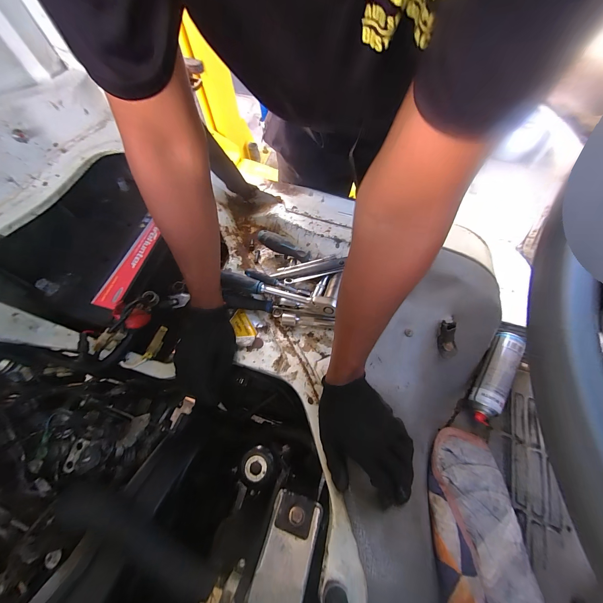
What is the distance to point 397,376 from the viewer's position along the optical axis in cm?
46.0

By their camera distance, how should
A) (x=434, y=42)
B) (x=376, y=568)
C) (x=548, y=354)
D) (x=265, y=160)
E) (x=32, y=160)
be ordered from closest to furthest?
(x=548, y=354), (x=434, y=42), (x=376, y=568), (x=32, y=160), (x=265, y=160)

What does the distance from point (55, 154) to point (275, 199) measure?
38.5cm

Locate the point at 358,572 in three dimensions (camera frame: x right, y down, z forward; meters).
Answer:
(0.066, 0.314, 0.316)

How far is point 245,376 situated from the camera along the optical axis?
0.494 m

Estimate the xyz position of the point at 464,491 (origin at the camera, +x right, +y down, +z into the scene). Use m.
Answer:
(0.336, 0.391, 0.562)

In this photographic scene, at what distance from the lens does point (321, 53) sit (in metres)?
0.238

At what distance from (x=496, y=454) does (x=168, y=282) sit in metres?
0.812

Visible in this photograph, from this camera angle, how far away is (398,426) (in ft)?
1.308

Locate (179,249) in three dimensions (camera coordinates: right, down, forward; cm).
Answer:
(-17.1, -7.4, 38.4)

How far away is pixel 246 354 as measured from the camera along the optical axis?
0.476 meters

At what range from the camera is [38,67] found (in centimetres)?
44.9

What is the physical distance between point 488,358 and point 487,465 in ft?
0.763

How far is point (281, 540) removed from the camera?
33.0 centimetres

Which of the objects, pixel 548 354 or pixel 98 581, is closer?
pixel 548 354

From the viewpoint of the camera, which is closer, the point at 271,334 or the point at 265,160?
the point at 271,334

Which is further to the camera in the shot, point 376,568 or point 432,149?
point 376,568

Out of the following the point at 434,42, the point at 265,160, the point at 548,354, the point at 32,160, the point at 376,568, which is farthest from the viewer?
the point at 265,160

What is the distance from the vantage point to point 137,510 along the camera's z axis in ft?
1.217

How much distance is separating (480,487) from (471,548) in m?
0.119

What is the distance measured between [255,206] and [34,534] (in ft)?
2.100

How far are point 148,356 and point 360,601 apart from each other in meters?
0.431

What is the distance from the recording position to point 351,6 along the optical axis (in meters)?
0.185
